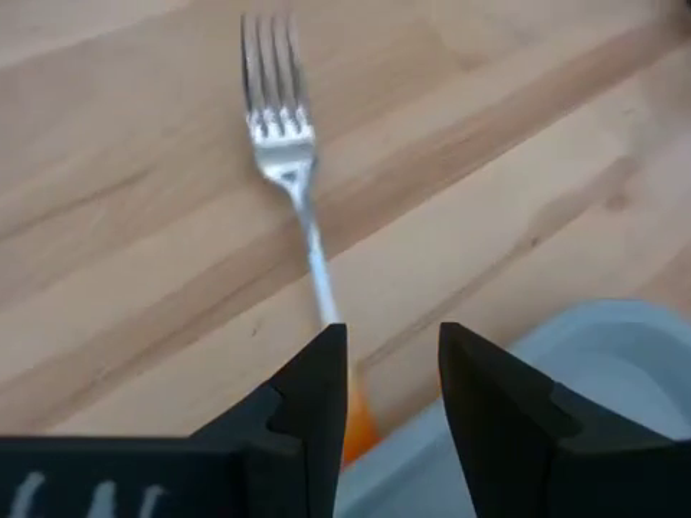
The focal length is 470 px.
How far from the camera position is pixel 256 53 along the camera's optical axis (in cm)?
23.6

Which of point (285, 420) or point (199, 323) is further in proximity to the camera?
point (199, 323)

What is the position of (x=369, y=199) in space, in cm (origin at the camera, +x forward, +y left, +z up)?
(22.3, -1.1, 2.9)

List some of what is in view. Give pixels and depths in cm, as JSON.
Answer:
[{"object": "fork", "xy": [287, 158], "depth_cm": 21.8}]

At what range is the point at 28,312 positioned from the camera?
6.91 inches

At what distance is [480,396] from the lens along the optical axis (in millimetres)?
79

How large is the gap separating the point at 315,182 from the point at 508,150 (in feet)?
0.36

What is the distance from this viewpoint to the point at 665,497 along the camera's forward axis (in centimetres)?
4.0

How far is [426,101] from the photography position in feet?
0.82

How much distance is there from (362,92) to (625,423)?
215 mm

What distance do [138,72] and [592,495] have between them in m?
0.24

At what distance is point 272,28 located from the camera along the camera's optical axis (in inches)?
9.61

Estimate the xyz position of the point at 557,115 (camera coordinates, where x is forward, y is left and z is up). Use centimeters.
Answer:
(26.9, -12.3, 8.3)

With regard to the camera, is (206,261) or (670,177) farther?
(670,177)

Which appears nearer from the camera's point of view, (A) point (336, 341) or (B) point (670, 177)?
(A) point (336, 341)

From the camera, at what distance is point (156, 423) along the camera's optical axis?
0.564 ft

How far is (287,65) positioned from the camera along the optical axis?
0.24 meters

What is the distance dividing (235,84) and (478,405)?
201mm
